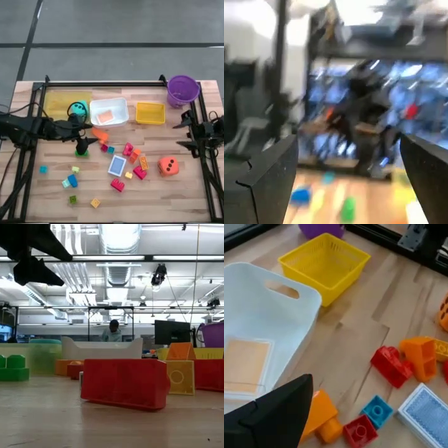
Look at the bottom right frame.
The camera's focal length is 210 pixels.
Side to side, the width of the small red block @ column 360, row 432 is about 1.5 inches.
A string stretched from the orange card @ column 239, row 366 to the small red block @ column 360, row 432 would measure 6.8 inches.
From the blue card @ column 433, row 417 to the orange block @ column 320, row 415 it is 6.2 inches.
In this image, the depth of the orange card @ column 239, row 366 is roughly 10.5 inches.
